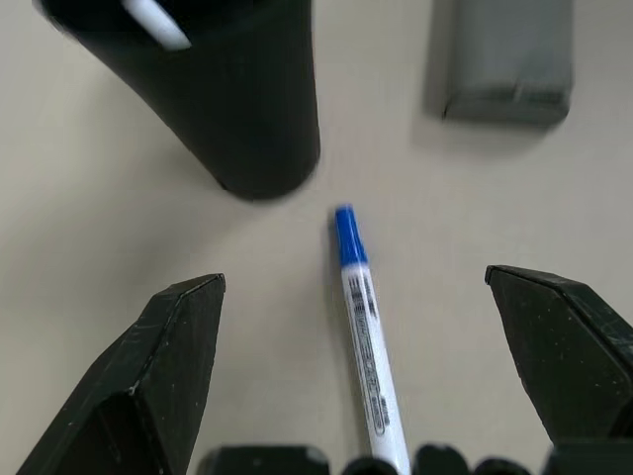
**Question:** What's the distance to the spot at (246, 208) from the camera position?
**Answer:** I'd estimate 0.210 m.

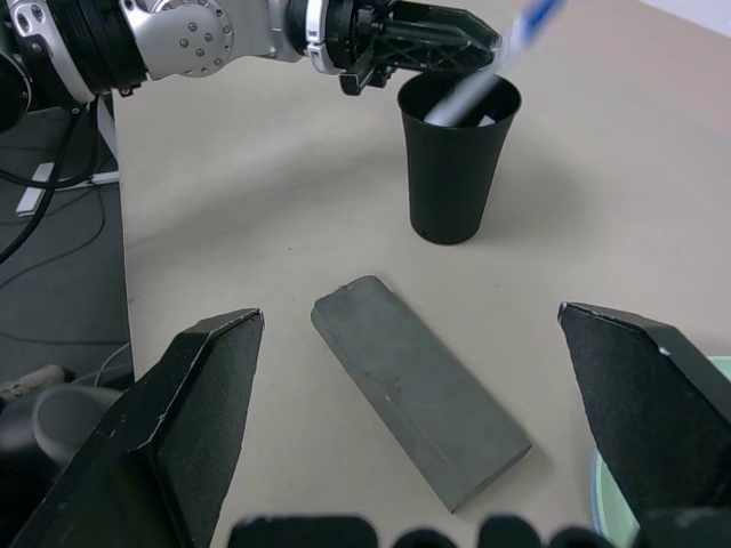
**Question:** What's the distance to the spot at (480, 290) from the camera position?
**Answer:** I'd estimate 0.338 m.

